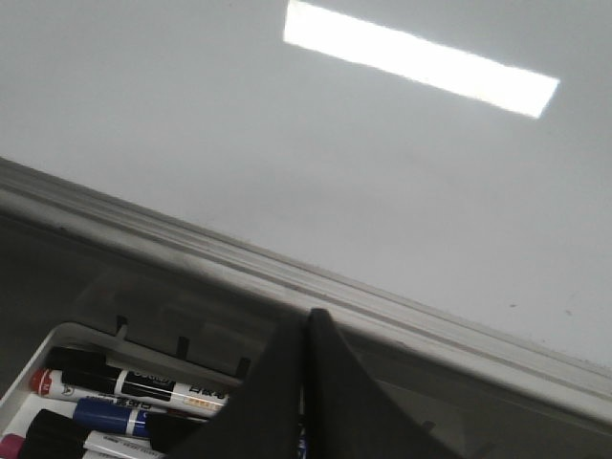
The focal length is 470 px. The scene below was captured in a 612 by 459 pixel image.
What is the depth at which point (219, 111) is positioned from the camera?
0.630 feet

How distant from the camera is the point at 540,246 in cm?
18.6

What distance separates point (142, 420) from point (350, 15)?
0.249m

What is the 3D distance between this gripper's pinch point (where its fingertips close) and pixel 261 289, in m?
0.064

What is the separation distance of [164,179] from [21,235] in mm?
61

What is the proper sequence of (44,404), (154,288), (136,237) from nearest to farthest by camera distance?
1. (136,237)
2. (154,288)
3. (44,404)

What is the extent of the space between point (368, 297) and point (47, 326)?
9.95 inches

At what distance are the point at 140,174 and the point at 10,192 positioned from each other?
0.154 feet

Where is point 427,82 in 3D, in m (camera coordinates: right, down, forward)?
(0.048, -0.056, 0.192)

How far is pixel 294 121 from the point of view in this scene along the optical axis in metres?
0.191

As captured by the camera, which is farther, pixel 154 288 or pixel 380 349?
pixel 154 288

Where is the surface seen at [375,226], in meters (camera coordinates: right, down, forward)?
(0.026, 0.003, 0.188)

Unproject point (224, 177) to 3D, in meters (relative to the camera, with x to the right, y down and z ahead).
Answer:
(-0.035, -0.017, 0.189)

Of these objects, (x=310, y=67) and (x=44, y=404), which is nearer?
(x=310, y=67)

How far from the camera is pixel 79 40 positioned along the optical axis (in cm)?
19.5

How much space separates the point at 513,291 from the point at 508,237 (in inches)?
0.83

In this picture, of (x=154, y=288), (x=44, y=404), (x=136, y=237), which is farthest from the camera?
(x=44, y=404)

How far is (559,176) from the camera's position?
18.8 cm

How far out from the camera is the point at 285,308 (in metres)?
0.178

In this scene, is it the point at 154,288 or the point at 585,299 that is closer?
the point at 585,299

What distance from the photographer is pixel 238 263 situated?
17.9 centimetres

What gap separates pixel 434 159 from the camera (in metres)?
0.190

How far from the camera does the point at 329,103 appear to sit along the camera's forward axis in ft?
0.629

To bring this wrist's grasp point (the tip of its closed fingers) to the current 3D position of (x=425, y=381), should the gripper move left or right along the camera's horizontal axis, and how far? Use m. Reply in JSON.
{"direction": "right", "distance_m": 0.046}

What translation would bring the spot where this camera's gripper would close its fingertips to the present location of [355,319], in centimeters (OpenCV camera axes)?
(1.6, 0.6, 6.0)

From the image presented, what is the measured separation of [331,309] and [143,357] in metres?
0.181

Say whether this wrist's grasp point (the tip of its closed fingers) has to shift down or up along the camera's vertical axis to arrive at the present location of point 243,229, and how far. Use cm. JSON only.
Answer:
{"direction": "up", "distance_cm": 2.8}
